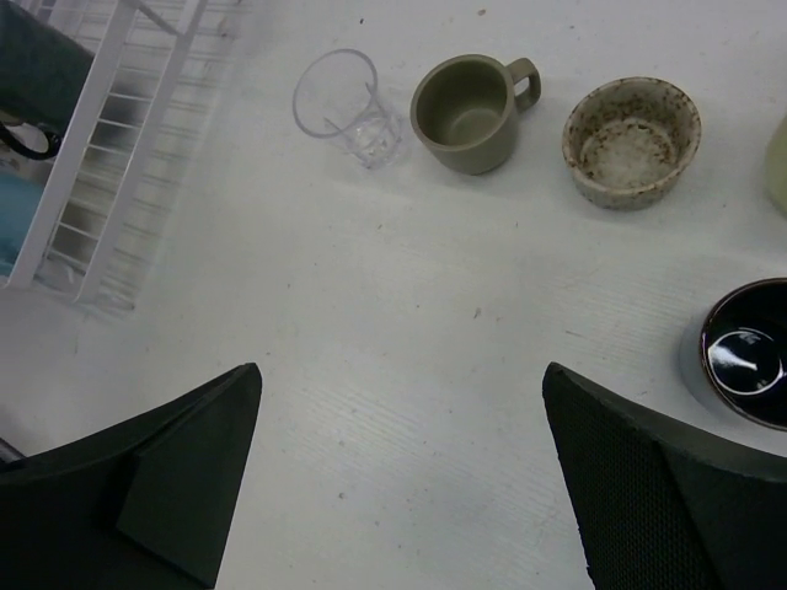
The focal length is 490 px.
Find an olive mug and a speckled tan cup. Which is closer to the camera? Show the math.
Olive mug: pixel (467, 113), depth ≈ 34.3 cm
Speckled tan cup: pixel (632, 139), depth ≈ 30.0 cm
Comparison: 30.0 < 34.3
Closer: speckled tan cup
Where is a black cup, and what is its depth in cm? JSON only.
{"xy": [743, 350], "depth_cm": 26.4}
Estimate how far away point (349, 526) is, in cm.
33.4
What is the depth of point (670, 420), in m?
0.093
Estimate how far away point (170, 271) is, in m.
0.439
